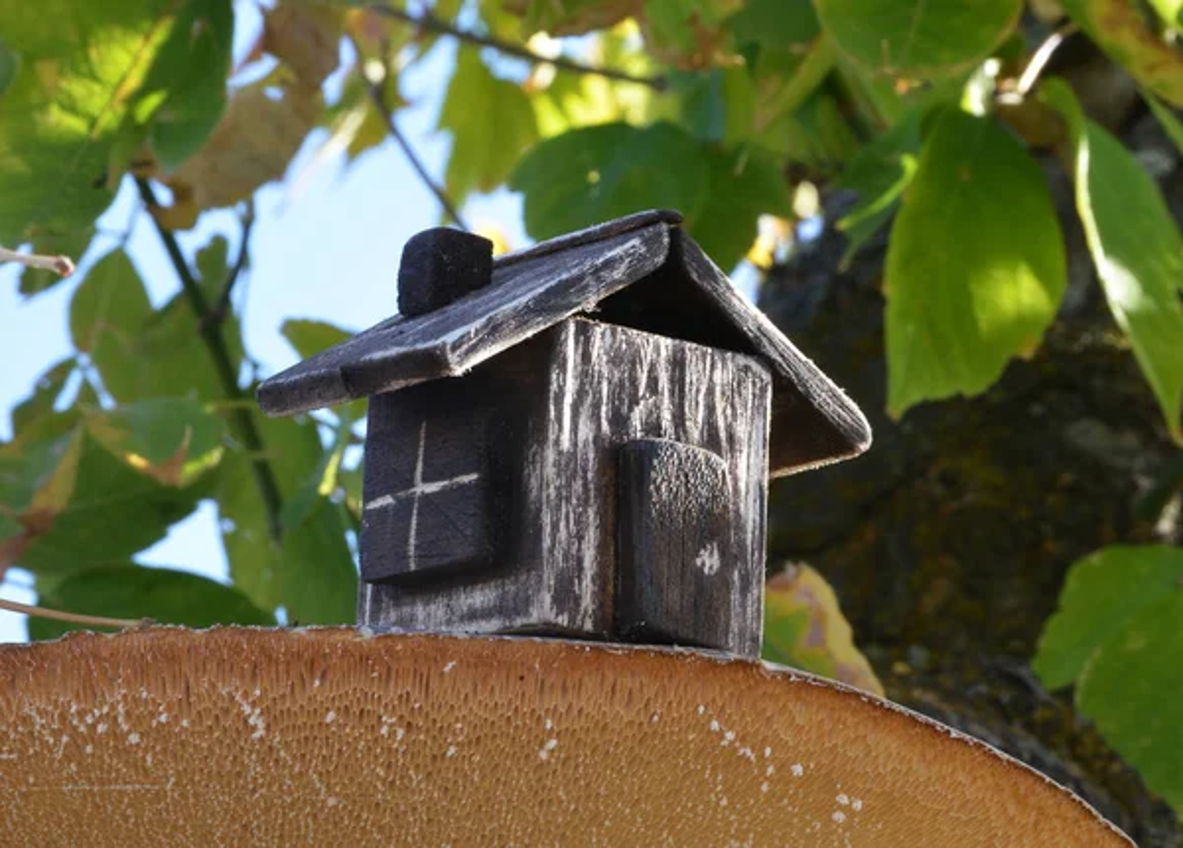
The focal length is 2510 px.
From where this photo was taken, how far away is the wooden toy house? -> About 37.1 cm
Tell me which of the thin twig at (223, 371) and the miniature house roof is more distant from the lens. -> The thin twig
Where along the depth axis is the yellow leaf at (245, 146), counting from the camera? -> About 54.3 cm
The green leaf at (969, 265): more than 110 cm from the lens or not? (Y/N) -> N
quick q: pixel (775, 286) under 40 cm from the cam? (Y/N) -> N
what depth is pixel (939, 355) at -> About 49.3 cm
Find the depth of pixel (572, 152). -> About 55.2 cm
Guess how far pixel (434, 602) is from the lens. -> About 38.2 cm
